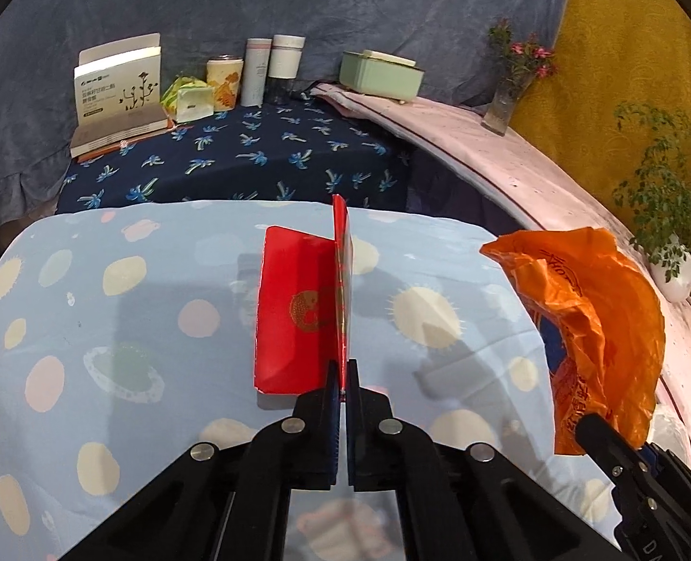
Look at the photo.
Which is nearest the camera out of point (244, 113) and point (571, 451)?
In the comparison between point (244, 113) and point (571, 451), the closer to the camera is point (571, 451).
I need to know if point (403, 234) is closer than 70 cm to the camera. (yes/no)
Yes
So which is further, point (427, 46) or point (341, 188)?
Of the pair point (427, 46) and point (341, 188), the one farther out is point (427, 46).
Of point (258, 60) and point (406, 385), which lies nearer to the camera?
Of point (258, 60) and point (406, 385), the shallower in depth is point (406, 385).
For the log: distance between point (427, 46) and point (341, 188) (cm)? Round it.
Straight-line distance, point (427, 46) to point (341, 188): 65 cm.
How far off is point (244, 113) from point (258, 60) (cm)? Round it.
In the real scene, point (258, 60) and point (244, 113) are separated by 15 cm, point to point.
